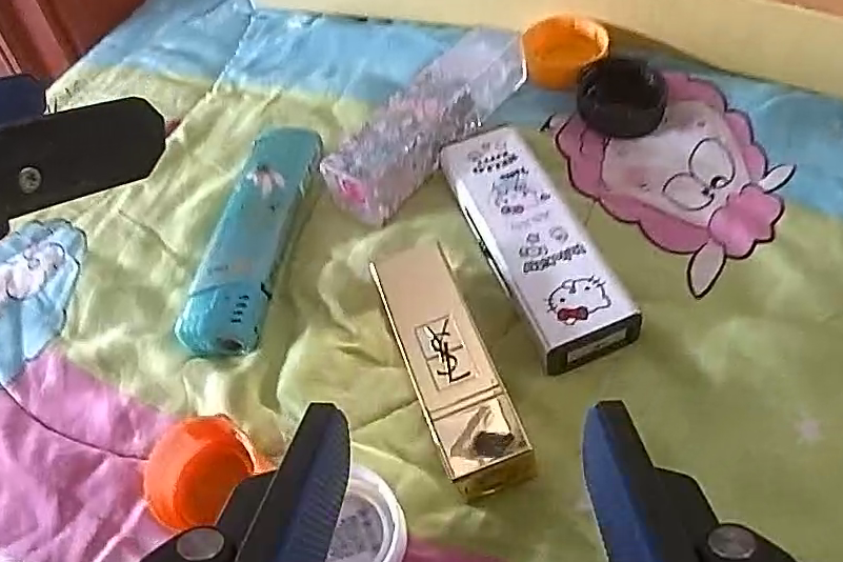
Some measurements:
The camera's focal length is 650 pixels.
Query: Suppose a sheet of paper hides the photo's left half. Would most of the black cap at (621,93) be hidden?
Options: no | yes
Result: no
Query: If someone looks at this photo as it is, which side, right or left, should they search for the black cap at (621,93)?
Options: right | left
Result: right
